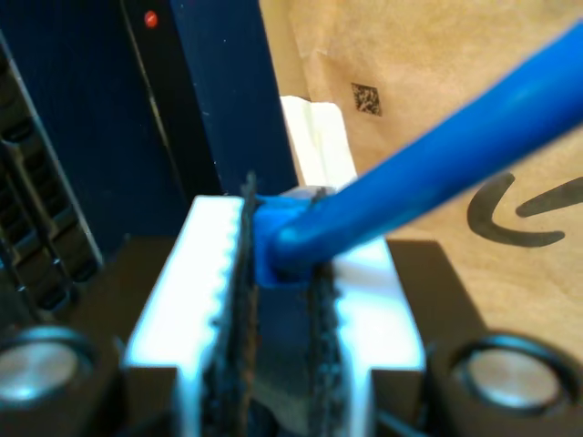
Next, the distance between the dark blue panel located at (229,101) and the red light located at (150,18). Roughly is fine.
8 centimeters
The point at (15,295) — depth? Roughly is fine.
35 centimeters
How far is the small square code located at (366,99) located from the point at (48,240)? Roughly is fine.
22 centimeters
